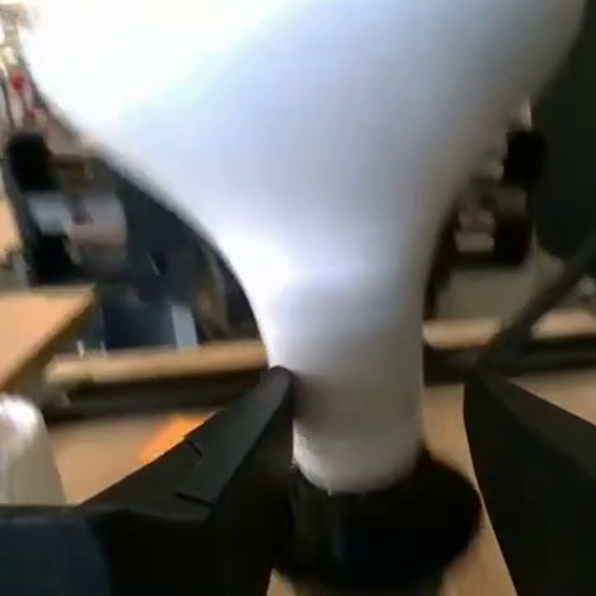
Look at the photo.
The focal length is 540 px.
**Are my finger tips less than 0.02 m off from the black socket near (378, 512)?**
no

